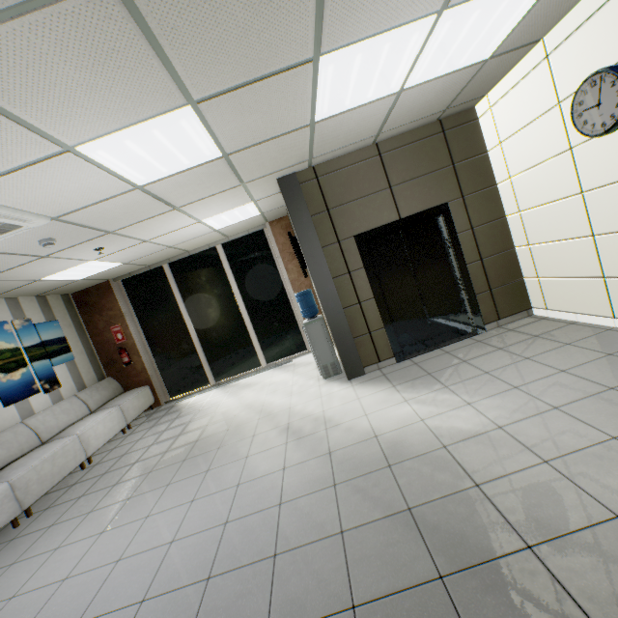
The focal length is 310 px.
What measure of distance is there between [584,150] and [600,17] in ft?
3.60

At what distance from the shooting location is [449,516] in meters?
2.00

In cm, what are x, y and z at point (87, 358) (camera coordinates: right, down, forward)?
(-515, 116, 719)

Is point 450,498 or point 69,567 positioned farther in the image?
point 69,567

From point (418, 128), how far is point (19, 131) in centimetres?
463

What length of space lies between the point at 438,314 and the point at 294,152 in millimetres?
3272

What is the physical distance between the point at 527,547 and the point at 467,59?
4130mm

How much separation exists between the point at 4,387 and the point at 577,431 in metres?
7.68

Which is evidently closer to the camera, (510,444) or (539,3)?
(510,444)

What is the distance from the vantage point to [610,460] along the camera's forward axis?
78.4 inches

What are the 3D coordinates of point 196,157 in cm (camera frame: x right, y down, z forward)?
(-115, -155, 317)

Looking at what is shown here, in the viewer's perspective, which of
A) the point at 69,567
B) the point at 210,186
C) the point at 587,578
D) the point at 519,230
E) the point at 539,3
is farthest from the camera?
the point at 519,230

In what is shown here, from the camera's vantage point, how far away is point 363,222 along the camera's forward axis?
15.5 ft

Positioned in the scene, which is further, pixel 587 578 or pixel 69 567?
pixel 69 567

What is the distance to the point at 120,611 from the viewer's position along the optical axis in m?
2.18

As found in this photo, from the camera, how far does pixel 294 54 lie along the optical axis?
2217 mm

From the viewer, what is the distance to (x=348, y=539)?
2.10 metres

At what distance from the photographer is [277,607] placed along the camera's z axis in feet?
5.96

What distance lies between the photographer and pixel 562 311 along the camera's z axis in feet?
14.2

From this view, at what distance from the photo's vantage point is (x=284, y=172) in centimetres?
446

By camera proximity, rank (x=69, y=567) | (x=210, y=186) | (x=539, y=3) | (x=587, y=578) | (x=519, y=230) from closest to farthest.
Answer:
(x=587, y=578), (x=539, y=3), (x=69, y=567), (x=210, y=186), (x=519, y=230)

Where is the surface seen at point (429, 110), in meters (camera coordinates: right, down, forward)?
(1.60, -2.64, 4.11)

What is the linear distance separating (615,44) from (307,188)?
3.37 metres
